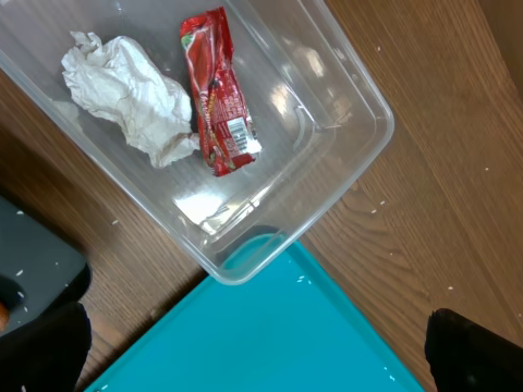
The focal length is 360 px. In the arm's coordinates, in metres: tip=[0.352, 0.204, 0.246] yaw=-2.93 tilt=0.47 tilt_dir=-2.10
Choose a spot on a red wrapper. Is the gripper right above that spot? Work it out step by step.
Red wrapper: pixel (230, 147)
Going straight down, the gripper lands at: (171, 202)
Offset right in the picture ≈ 0.050 m
Offset up in the picture ≈ 0.052 m
Picture right, in the arm's axes = (cos(yaw), sin(yaw)) = (cos(-2.93), sin(-2.93)) = (-0.978, -0.210)
Picture up, in the arm's axes = (-sin(yaw), cos(yaw)) = (0.210, -0.978)
Move = offset right * picture right + offset up * picture up = 0.050 * (-0.978, -0.210) + 0.052 * (0.210, -0.978) = (-0.038, -0.061) m
New position = tip + move = (0.352, 0.204) + (-0.038, -0.061) = (0.314, 0.143) m
Distance to move = sqrt((-0.038)^2 + (-0.061)^2) = 0.072 m
Lined up (within 0.02 m)? 0.072 >= 0.02, so no
